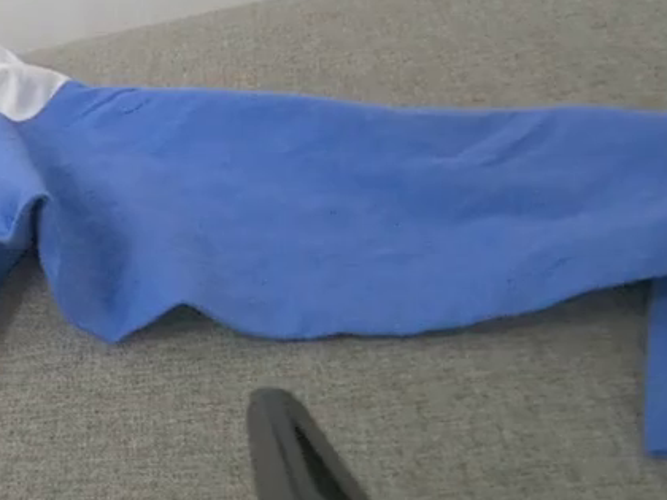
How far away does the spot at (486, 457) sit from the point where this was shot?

about 7.3in

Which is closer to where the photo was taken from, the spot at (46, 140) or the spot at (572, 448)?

the spot at (572, 448)

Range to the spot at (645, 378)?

about 7.9in

